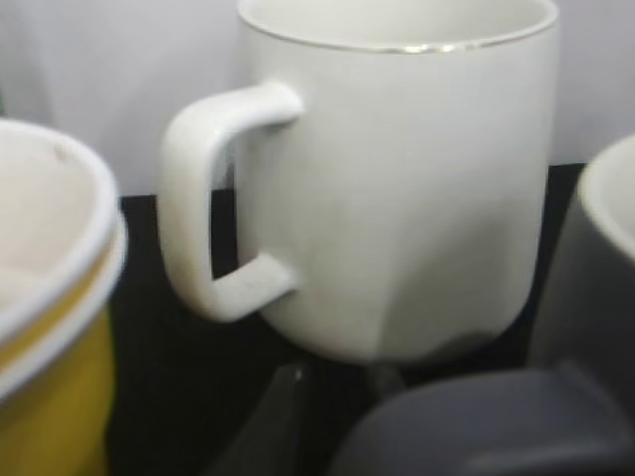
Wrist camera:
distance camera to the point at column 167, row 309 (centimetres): 19.6
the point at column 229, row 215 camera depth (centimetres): 23.7
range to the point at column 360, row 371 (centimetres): 17.5
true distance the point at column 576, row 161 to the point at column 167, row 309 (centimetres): 18.8
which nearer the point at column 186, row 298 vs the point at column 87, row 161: point at column 87, row 161
